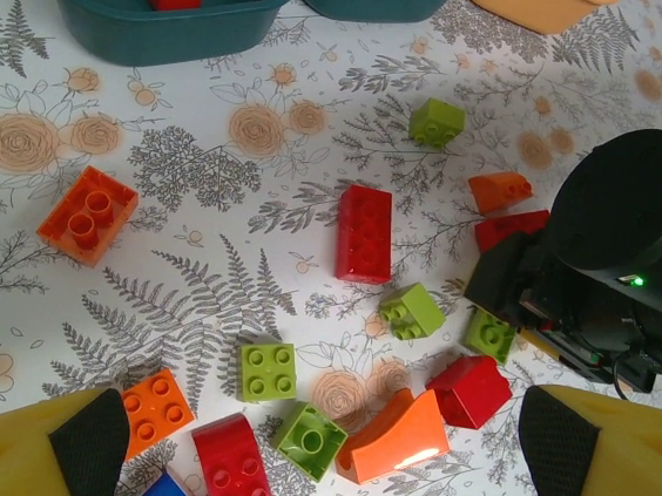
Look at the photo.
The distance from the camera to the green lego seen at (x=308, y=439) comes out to 26.6 cm.
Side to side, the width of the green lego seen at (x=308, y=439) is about 3.6 cm.
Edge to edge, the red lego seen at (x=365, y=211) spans 3.6 cm.
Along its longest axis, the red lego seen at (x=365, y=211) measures 6.6 cm.
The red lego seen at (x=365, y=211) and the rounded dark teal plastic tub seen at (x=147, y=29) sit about 17.4 cm from each other.
